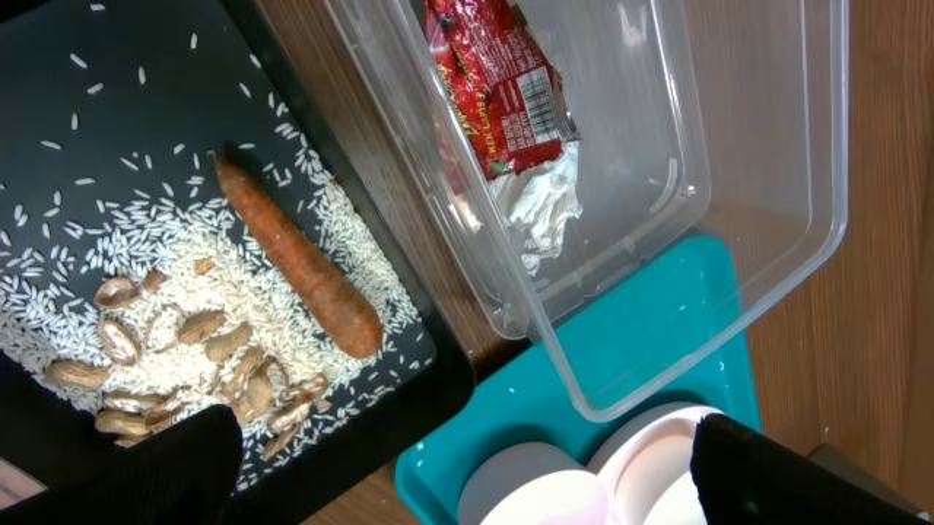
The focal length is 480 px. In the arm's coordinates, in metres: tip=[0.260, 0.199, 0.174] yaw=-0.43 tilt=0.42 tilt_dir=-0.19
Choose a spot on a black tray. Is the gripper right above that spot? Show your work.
Black tray: pixel (56, 446)
Spot straight below the gripper: (332, 215)
Gap right in the picture ≈ -0.142 m
Gap up in the picture ≈ -0.099 m
Picture right, in the arm's axes = (cos(yaw), sin(yaw)) = (cos(-0.43), sin(-0.43)) = (0.909, -0.417)
Picture up, in the arm's axes = (-sin(yaw), cos(yaw)) = (0.417, 0.909)
Move = gap right × picture right + gap up × picture up = -0.142 × (0.909, -0.417) + (-0.099) × (0.417, 0.909) = (-0.170, -0.031) m
New position = tip + move = (0.260, 0.199) + (-0.170, -0.031) = (0.090, 0.168) m
Length of the move = √((-0.170)² + (-0.031)²) = 0.173 m
Lined up (within 0.02 m)? 0.173 ≥ 0.02, so no
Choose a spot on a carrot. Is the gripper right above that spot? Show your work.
Carrot: pixel (336, 301)
Spot straight below the gripper: (332, 215)
Gap right in the picture ≈ -0.005 m
Gap up in the picture ≈ -0.039 m
Picture right, in the arm's axes = (cos(yaw), sin(yaw)) = (cos(-0.43), sin(-0.43)) = (0.909, -0.417)
Picture up, in the arm's axes = (-sin(yaw), cos(yaw)) = (0.417, 0.909)
Move = gap right × picture right + gap up × picture up = -0.005 × (0.909, -0.417) + (-0.039) × (0.417, 0.909) = (-0.021, -0.033) m
New position = tip + move = (0.260, 0.199) + (-0.021, -0.033) = (0.239, 0.166) m
Length of the move = √((-0.021)² + (-0.033)²) = 0.039 m
Lined up (within 0.02 m)? 0.039 ≥ 0.02, so no
